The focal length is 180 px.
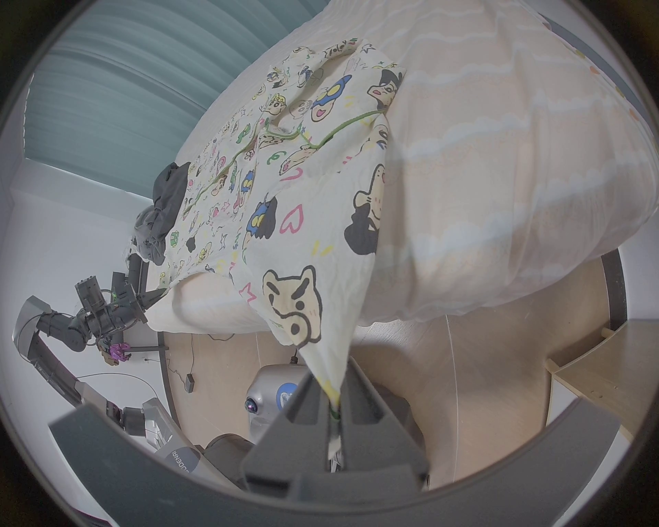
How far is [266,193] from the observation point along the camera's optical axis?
0.140 m

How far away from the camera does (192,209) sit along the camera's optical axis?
0.355m

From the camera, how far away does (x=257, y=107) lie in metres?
0.279

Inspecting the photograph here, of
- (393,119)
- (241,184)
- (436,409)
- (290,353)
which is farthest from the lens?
(290,353)

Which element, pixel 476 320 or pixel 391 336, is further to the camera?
pixel 391 336

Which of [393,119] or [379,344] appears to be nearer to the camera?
[393,119]

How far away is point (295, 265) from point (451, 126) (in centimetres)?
15.6

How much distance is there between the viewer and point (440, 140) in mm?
105

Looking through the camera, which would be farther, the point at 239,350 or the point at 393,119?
the point at 239,350

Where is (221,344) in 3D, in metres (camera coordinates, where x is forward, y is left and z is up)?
(0.960, 0.678, -0.514)

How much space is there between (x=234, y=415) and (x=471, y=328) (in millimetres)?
1335

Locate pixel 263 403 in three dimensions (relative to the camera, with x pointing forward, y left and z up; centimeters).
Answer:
(38.1, 17.4, -37.0)

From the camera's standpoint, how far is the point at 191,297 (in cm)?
29.7

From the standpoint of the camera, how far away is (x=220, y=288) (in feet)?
0.766

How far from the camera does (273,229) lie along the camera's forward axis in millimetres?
119

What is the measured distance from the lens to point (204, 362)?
1.068 meters

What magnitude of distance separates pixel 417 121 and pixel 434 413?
0.667 meters

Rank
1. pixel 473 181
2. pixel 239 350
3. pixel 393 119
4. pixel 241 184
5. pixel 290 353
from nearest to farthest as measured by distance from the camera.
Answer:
pixel 473 181 < pixel 393 119 < pixel 241 184 < pixel 290 353 < pixel 239 350

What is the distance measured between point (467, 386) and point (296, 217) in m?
0.605

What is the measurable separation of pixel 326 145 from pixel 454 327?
0.535 metres

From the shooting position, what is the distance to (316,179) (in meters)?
0.114

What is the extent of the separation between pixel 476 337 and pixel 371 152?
1.788 ft

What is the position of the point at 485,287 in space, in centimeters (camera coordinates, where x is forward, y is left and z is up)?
(10.4, -11.5, -1.7)
